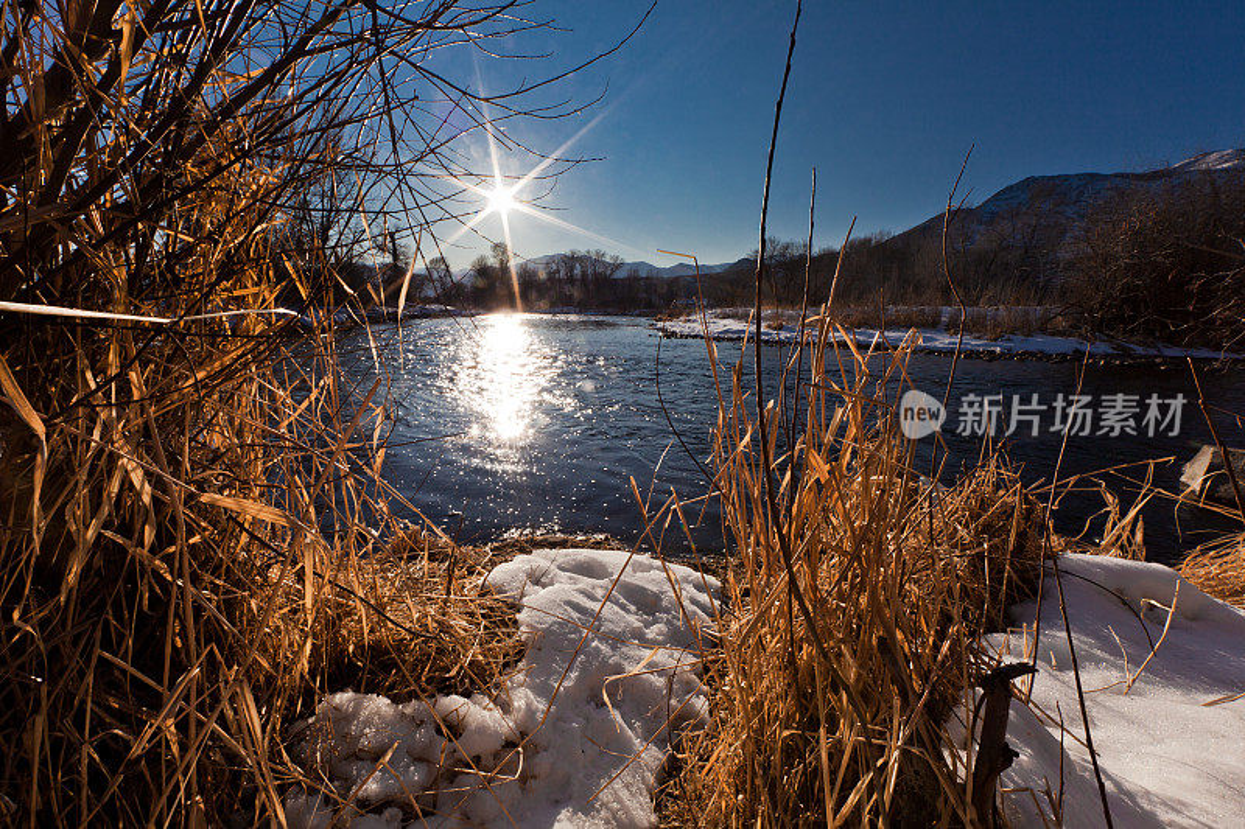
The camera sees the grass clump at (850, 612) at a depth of 90 centimetres.
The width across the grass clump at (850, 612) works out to 44 centimetres.
